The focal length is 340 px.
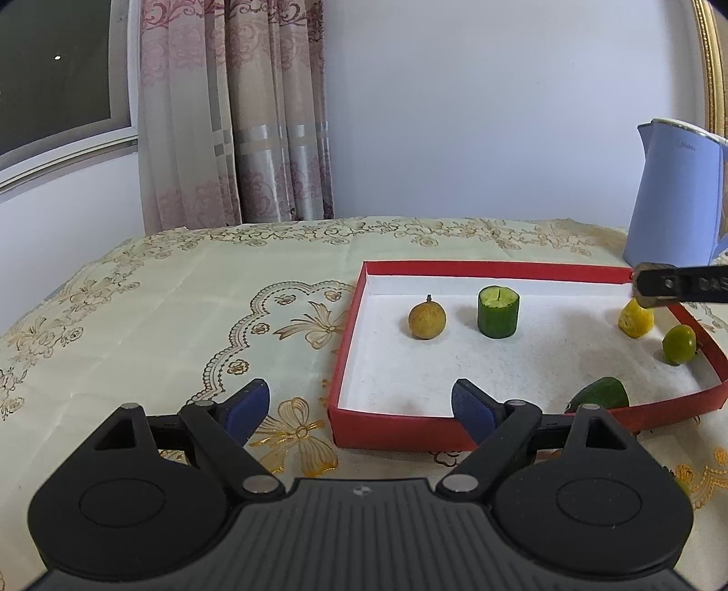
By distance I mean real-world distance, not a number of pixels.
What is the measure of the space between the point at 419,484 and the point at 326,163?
1.302 metres

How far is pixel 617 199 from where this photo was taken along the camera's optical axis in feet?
2.806

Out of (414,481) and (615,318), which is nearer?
(414,481)

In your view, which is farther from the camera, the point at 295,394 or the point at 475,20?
the point at 475,20

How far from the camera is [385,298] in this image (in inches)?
12.87

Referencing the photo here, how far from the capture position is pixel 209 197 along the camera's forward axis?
0.743 m

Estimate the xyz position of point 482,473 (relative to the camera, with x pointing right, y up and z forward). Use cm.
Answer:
(2.6, -3.7, 6.3)

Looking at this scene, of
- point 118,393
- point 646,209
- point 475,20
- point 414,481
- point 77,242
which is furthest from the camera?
point 475,20

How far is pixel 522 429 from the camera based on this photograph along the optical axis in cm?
7.9

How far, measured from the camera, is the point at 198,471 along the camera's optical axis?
61 millimetres

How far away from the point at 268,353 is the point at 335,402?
10.8 cm

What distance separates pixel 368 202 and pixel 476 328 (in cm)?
105.5

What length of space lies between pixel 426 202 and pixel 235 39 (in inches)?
32.33

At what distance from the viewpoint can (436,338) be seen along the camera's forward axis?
10.55 inches

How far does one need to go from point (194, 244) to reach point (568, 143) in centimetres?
106.8

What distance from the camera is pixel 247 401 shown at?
118mm

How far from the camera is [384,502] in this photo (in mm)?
56

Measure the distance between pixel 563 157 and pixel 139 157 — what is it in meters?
1.252

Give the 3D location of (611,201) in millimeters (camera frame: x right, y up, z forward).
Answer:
(828, 335, 869)

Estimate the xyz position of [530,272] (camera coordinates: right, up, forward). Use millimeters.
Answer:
(169, 30, 312)

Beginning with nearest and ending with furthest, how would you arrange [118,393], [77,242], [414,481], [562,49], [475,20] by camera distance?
[414,481] < [118,393] < [77,242] < [562,49] < [475,20]

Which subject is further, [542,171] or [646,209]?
[542,171]

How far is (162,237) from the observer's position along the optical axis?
0.563 m
